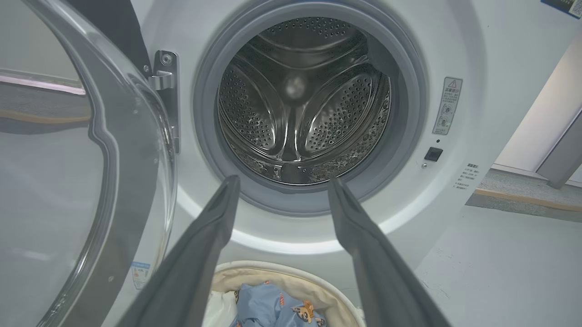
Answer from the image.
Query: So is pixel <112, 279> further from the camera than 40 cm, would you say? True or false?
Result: false
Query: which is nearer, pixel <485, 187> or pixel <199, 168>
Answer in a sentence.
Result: Pixel <199, 168> is nearer.
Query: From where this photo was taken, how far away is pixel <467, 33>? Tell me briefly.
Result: Somewhere near 27.0 cm.
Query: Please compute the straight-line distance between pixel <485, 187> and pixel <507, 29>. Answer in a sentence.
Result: I get 128.7 cm.
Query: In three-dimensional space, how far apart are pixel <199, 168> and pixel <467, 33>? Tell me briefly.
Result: Just about 42.1 cm.
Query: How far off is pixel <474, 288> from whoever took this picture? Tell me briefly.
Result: 74.5 cm from the camera.
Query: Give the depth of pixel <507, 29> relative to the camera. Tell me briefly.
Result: Roughly 26.0 cm from the viewpoint.
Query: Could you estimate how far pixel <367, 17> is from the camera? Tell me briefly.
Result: 26.3 cm.
